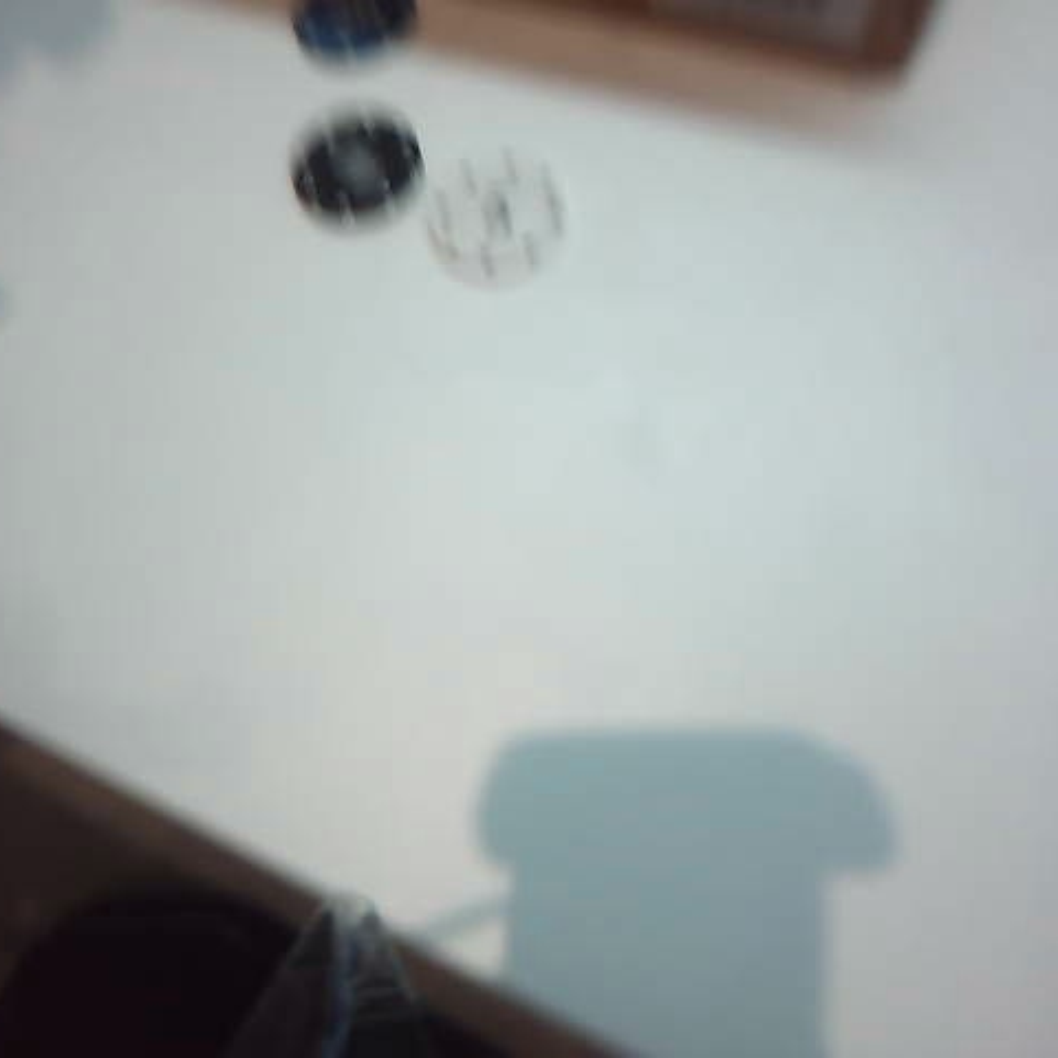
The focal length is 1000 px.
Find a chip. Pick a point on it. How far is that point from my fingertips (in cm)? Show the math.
Where the fingertips would meet: at (346, 916), depth ≈ 9.6 cm
Chip: at (355, 170), depth ≈ 30.1 cm
Forward = object depth − fingertip depth = 30.1 − 9.6 = 20.5 cm
Right of the fingertips ≈ -1.6 cm
Down from the fingertips ≈ -14.4 cm
Distance = √(forward² + right² + down²) = √(20.5² + (-1.6)² + (-14.4)²) = 25.1 cm
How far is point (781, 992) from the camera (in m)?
0.21
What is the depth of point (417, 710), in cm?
24.3
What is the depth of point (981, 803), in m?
0.22
